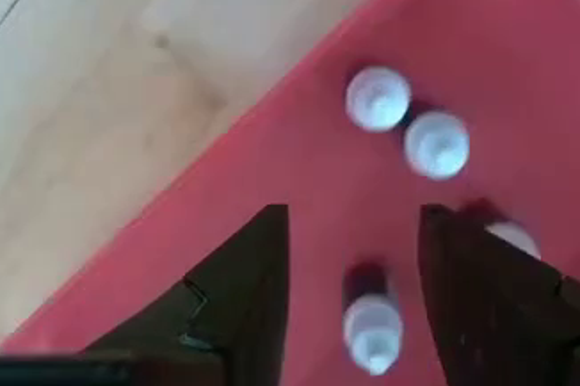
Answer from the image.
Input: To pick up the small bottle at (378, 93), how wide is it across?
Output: 1.9 cm or so.
